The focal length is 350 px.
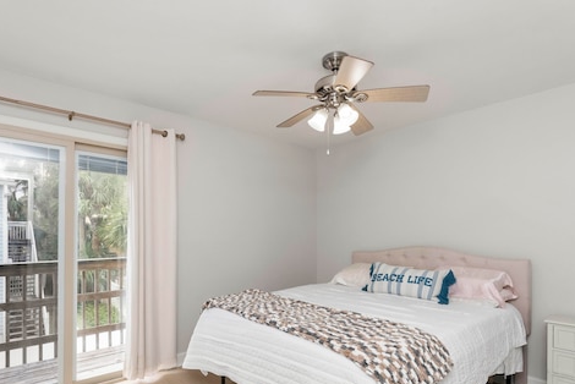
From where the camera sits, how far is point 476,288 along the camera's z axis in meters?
2.90

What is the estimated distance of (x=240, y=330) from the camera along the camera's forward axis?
2.31m

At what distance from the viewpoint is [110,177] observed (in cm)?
314

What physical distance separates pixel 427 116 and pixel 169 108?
2.52m

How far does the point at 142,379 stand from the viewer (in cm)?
295

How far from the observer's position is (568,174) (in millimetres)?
2926

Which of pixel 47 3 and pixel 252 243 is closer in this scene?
pixel 47 3

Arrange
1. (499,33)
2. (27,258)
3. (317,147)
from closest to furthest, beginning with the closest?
(499,33), (27,258), (317,147)

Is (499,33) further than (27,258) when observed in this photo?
No

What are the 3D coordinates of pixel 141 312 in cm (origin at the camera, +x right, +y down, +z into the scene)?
(-128, 106, 297)

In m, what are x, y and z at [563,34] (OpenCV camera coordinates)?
(1.61, -0.92, 2.24)

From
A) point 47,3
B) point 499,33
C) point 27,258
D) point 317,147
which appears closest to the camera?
point 47,3

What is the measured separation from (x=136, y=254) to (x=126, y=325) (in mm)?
629

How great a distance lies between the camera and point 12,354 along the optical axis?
8.36 feet

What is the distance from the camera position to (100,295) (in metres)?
3.01

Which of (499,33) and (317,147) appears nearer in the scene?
(499,33)

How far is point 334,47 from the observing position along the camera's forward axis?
89.4 inches

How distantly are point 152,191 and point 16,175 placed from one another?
1020 mm

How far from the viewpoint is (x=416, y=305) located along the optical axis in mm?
2777

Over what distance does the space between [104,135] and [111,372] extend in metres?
2.08

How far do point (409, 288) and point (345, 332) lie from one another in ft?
4.30

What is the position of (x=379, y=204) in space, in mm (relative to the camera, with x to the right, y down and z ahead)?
(1044, 158, 4112)

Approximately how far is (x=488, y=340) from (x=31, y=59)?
3598 millimetres
